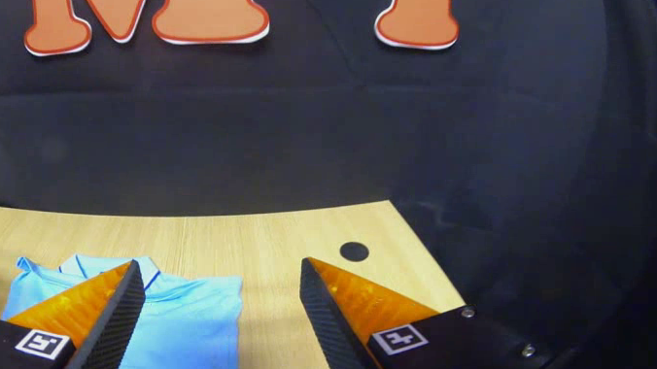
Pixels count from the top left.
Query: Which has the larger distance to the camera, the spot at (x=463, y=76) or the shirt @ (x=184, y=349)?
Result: the spot at (x=463, y=76)
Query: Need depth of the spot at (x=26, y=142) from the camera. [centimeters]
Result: 32.4 centimeters
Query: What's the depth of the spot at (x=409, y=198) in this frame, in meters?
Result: 0.677 meters
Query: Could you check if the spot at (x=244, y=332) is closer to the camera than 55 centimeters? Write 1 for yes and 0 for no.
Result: 1
